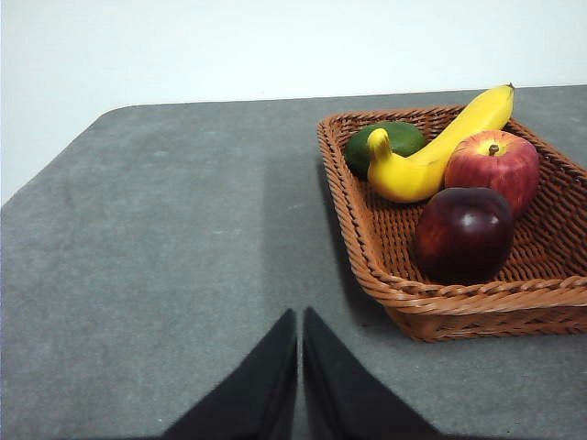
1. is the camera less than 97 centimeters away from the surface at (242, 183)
Yep
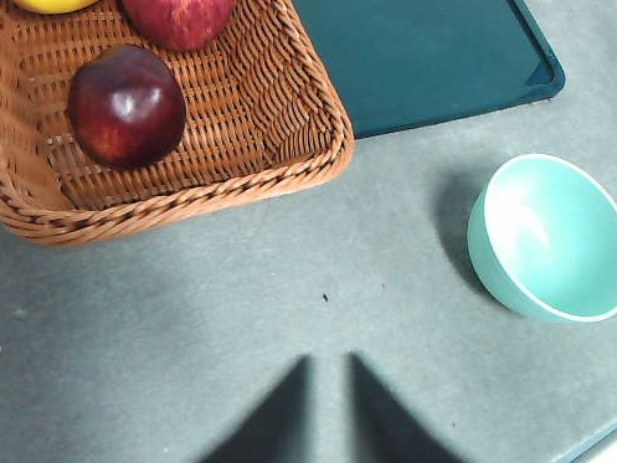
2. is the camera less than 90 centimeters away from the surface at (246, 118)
Yep
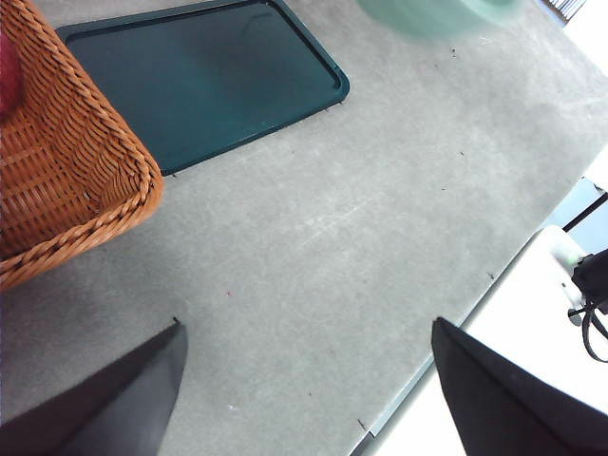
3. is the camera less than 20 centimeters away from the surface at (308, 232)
Nope
